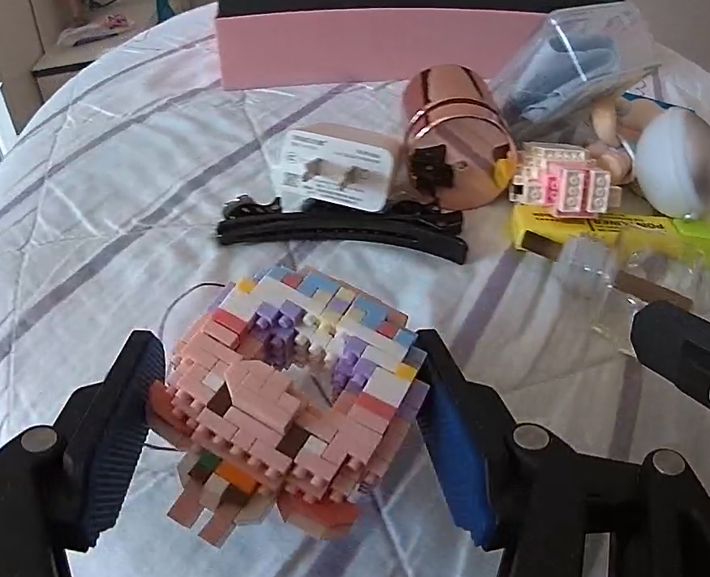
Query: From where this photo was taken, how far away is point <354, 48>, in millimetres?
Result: 265
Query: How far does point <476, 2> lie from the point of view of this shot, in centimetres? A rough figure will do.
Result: 26
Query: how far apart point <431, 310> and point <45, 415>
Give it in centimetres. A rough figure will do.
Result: 13
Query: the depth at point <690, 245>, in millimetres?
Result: 178
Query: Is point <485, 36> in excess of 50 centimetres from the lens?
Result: Nope.
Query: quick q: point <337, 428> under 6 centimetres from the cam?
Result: Nope.
